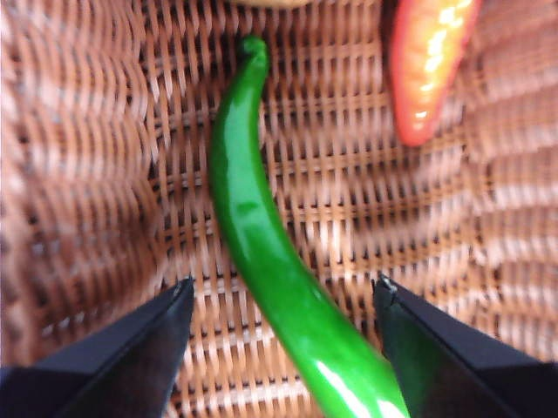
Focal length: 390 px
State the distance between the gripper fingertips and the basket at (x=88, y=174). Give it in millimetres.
72 millimetres

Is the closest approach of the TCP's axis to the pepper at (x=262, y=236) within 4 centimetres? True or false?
True

